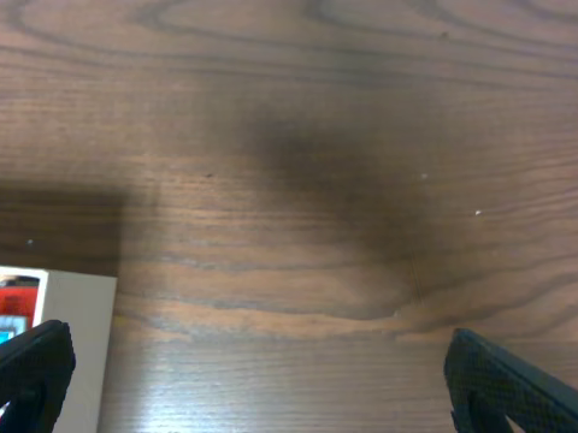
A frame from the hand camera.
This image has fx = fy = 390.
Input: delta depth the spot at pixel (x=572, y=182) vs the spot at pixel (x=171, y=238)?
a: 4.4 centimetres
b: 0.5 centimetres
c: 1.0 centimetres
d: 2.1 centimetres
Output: a
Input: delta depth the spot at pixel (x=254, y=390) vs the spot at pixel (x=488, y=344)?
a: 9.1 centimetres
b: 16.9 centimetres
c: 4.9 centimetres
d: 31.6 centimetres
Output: b
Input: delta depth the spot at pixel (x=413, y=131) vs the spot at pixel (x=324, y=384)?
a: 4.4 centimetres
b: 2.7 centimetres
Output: a
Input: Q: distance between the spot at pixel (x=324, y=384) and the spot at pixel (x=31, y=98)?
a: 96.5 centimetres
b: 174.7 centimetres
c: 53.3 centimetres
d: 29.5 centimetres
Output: d
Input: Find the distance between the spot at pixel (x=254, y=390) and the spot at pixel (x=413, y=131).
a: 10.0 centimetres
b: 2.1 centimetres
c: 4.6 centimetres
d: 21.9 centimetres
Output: d
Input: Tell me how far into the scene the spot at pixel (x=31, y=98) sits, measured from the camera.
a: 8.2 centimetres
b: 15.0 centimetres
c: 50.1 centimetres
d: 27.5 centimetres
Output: d
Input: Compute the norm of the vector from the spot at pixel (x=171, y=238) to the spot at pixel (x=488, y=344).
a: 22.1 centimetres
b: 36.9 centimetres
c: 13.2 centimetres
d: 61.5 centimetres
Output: a
